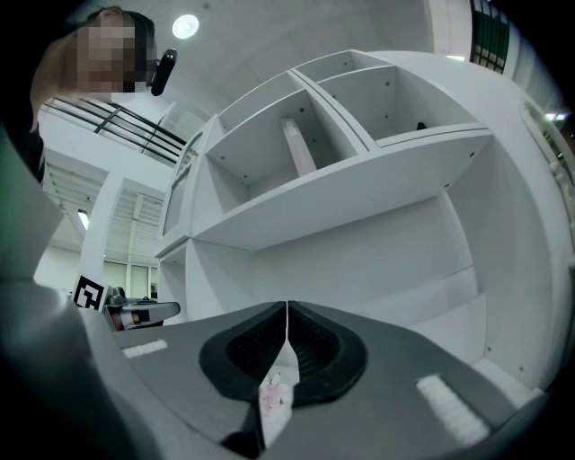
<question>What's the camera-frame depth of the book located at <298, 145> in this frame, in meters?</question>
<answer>Maybe 0.28m.</answer>
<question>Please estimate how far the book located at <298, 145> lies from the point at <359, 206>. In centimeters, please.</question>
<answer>roughly 20cm</answer>
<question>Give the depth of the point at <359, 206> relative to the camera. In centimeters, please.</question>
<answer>The camera is 30cm from the point at <359, 206>.</answer>
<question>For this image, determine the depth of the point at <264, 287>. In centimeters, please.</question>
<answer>It's roughly 46cm from the lens.</answer>
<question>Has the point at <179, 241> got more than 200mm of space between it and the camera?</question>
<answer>yes</answer>
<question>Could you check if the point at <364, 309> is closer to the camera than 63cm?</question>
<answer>yes</answer>
